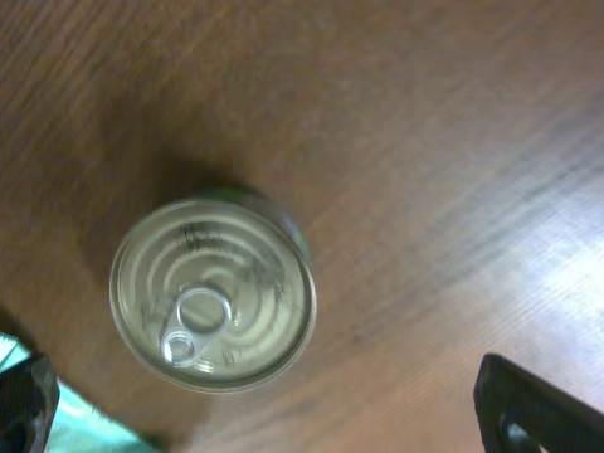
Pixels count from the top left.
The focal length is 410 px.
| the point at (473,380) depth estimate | 19.4 cm |
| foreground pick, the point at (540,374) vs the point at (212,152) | the point at (212,152) |
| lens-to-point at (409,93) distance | 16.1 cm |
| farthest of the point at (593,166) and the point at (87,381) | the point at (87,381) |
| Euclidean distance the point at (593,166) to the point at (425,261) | 7.3 cm |
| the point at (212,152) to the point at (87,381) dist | 13.2 cm |
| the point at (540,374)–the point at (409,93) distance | 14.0 cm |
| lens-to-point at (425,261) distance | 17.9 cm |
